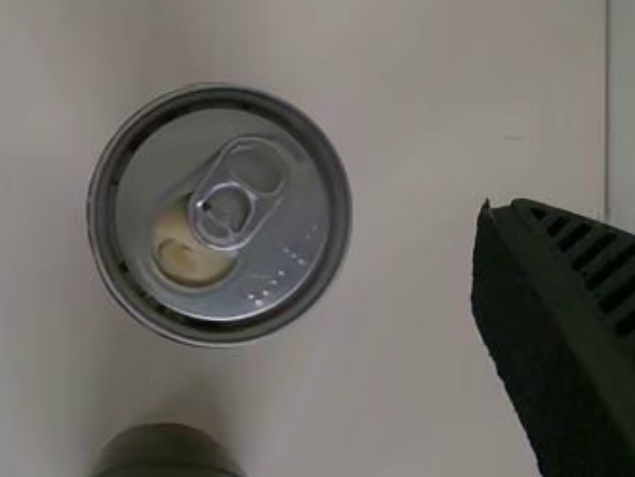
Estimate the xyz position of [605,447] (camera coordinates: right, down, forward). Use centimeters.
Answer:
(2.8, 2.0, 7.6)

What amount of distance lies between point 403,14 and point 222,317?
0.202 metres

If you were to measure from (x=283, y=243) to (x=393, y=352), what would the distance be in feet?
0.574

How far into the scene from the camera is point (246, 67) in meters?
0.304

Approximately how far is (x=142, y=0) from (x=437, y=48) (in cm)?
12.6

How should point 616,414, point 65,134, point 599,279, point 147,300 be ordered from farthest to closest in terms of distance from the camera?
point 65,134
point 147,300
point 599,279
point 616,414

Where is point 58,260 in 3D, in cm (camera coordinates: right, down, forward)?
(-10.3, 0.9, 29.2)

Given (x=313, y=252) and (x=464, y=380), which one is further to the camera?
(x=464, y=380)

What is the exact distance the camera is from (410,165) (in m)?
0.320

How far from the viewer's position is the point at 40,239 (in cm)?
29.0

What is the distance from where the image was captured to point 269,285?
0.158 m

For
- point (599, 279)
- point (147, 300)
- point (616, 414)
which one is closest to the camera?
point (616, 414)

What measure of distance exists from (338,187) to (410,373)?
0.595 ft

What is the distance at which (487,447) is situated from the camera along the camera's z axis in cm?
33.3

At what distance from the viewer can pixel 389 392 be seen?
323 millimetres

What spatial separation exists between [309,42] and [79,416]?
17.7 cm

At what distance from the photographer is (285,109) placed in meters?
0.156

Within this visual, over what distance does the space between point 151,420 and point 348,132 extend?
14.2 centimetres

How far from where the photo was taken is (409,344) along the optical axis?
0.323 metres

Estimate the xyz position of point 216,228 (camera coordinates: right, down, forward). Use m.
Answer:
(-0.021, -0.002, 0.155)

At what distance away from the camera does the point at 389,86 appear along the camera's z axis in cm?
31.6

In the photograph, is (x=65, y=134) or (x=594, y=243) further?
(x=65, y=134)
